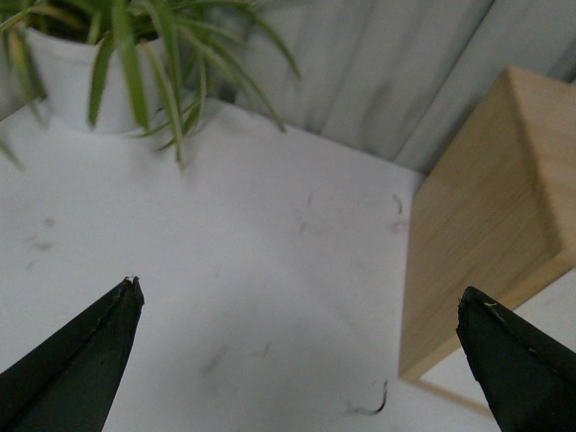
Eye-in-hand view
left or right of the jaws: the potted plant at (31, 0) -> left
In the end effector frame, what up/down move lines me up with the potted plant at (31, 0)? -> up by 0.046 metres
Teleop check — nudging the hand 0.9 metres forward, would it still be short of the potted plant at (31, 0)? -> no
